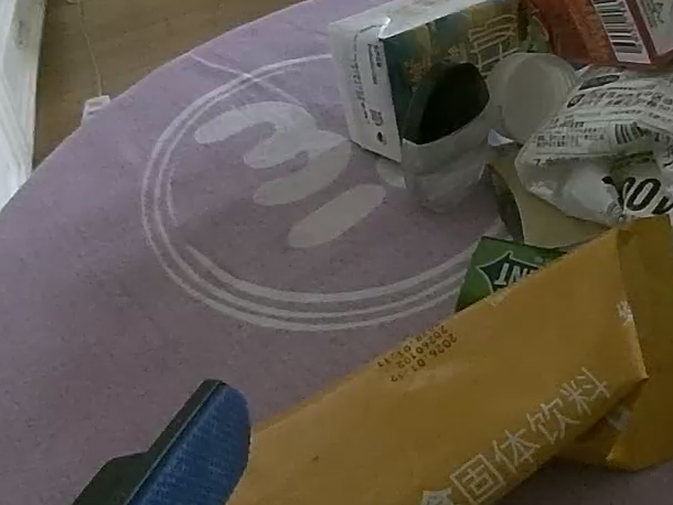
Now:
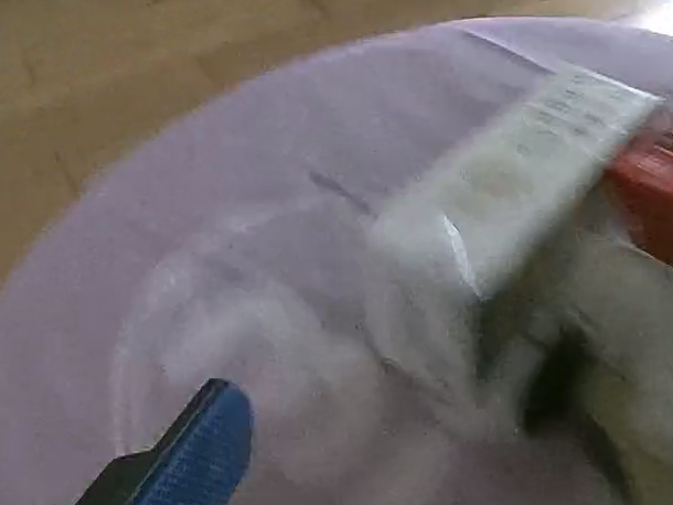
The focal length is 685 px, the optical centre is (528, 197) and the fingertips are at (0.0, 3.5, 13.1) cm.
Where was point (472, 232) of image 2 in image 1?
[400, 21]
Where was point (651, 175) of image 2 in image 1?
out of view
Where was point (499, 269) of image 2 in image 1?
[410, 35]
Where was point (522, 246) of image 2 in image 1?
[432, 26]
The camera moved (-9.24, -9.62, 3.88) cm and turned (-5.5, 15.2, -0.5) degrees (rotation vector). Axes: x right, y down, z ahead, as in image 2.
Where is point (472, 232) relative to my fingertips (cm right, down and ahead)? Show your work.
In image 1: (400, 21)
Lens distortion: small
With the camera's turn undone = (400, 21) rotated by (5.5, -15.2, 0.5) degrees = (191, -74)
Disparity in y = -74 − 232 = -306 px
Pixels from centre = -74 − 197 = -271 px
Depth = (focal length × move down − pixels from centre × move ahead) / disparity = (685 × (-9.62) − (-271) × 3.88) / (-306) = (-6589.7 − (-1051.48)) / (-306) = -5538.22 / (-306) = 18.1 cm
Right of the camera = (x − centre x) × depth / focal length = (472 − 528) × 18.1 / 685 = -1.5 cm
Down from the camera = (y − centre y) × depth / focal length = (232 − 197) × 18.1 / 685 = 0.9 cm
Offset = (right, down, depth) − fingertips = (-1.5, 0.9, 18.1) − (0.0, 3.5, 13.1) = (-1.5, -2.6, 5.0) cm
Between the fingers? no
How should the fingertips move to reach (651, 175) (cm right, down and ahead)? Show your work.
In image 1: out of view, so can't triangulate
Estimated depth ≈ 19.7 cm
Right of the camera = (x − centre x) × depth / focal length = (651 − 528) × 19.7 / 685 = 3.5 cm
Down from the camera = (y − centre y) × depth / focal length = (175 − 197) × 19.7 / 685 = -0.6 cm
Offset = (right, down, depth) − fingertips = (3.5, -0.6, 19.7) − (0.0, 3.5, 13.1) = (3.5, -4.1, 6.6) cm
Between the fingers? no
